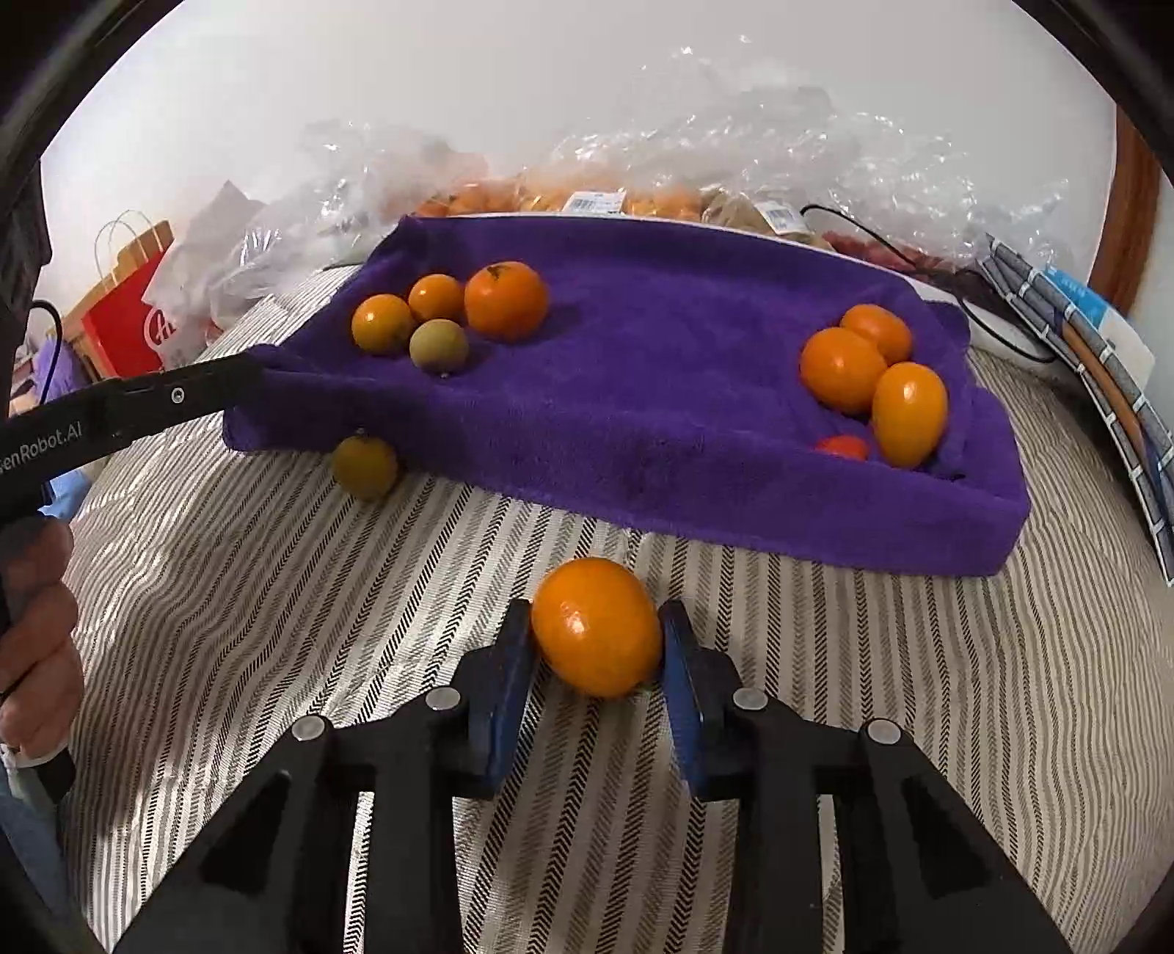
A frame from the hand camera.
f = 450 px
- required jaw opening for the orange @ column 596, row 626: 0.030 meters
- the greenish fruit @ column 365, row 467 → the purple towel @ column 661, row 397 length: 0.119 meters
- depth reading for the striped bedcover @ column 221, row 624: 0.121 meters
